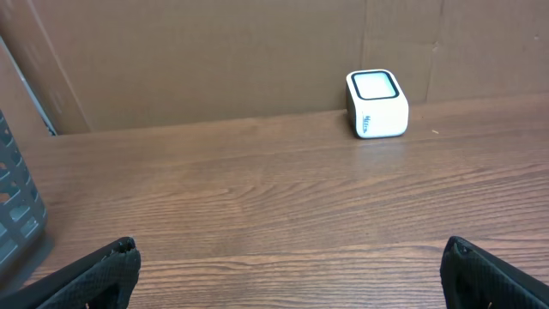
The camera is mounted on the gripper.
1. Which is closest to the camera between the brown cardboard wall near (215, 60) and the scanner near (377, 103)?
The scanner
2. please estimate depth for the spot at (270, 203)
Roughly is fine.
37 cm
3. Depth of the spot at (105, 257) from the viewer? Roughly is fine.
8 cm
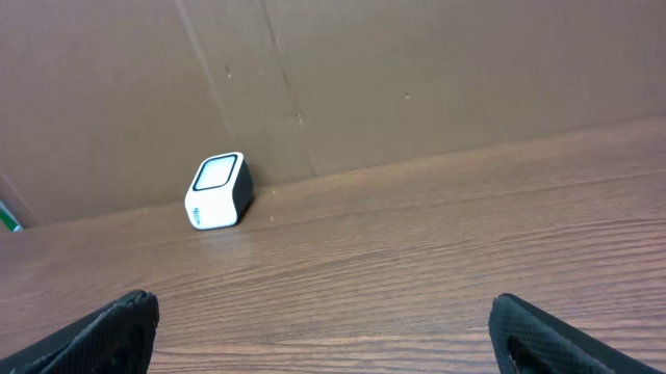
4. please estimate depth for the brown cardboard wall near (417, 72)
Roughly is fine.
56 cm
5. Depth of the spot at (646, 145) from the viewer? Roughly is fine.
47 cm
